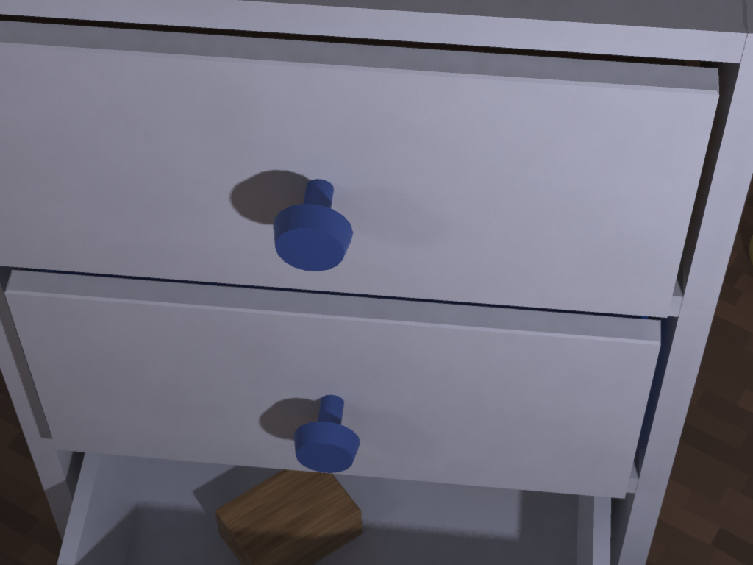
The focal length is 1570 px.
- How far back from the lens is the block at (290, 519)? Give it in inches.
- Its depth is about 32.4 in.
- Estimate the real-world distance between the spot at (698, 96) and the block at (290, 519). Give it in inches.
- Best guess: 15.8 in.
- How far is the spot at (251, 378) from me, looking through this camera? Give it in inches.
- 25.9 in or so.
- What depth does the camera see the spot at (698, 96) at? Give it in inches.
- It's roughly 19.7 in from the lens.
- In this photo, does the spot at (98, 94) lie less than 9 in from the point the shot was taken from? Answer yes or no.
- no
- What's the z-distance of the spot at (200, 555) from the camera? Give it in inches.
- It's roughly 33.2 in from the lens.
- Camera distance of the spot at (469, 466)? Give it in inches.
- It's roughly 27.4 in from the lens.
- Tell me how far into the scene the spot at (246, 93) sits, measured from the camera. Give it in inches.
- 20.5 in from the camera.
